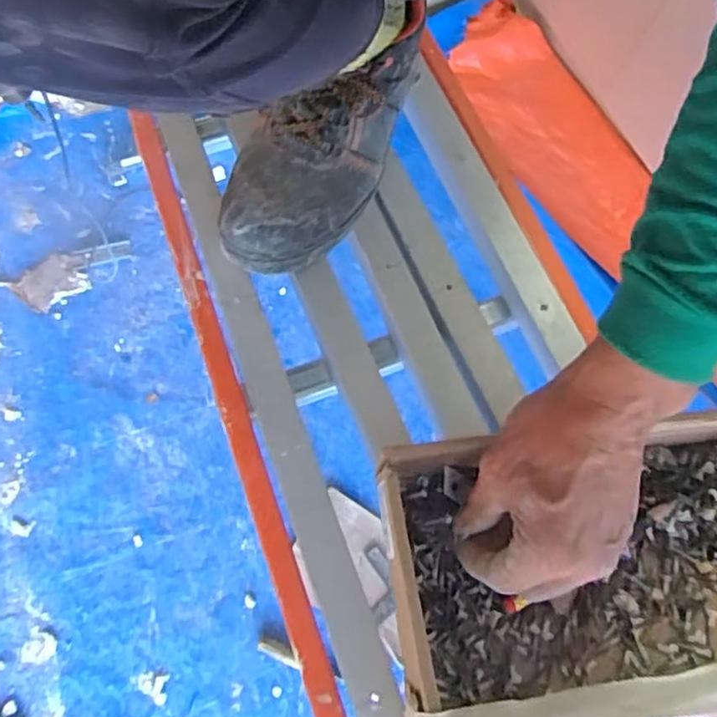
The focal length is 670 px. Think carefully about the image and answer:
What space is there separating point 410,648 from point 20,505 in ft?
4.570

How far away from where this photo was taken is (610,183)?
6.533 ft

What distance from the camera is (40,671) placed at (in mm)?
1455

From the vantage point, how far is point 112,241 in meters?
1.780

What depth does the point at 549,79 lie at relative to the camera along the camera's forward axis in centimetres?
204.8

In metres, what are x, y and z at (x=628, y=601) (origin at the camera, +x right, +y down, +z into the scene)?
(0.174, 0.153, 0.478)

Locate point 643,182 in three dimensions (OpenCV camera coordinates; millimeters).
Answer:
(835, -529, 1968)

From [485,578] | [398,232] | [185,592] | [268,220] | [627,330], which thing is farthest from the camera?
[185,592]

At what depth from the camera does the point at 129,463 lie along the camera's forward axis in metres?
1.597

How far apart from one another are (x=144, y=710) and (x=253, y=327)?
121.4 cm

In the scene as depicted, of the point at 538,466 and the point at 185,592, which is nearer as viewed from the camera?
the point at 538,466

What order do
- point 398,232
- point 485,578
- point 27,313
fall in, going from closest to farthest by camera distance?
point 485,578
point 398,232
point 27,313

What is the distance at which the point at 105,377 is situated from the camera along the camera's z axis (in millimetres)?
1649

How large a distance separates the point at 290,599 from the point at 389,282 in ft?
0.818

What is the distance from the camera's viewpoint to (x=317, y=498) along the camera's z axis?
0.500 m

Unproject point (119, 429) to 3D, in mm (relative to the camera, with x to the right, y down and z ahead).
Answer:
(-572, 158, 1618)

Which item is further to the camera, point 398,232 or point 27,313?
point 27,313

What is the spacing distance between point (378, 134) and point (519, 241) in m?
0.152

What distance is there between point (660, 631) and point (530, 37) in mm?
1998

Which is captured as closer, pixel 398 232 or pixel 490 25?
pixel 398 232

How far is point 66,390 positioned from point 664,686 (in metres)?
1.495

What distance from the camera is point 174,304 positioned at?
1.732 m

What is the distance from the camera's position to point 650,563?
0.490 m
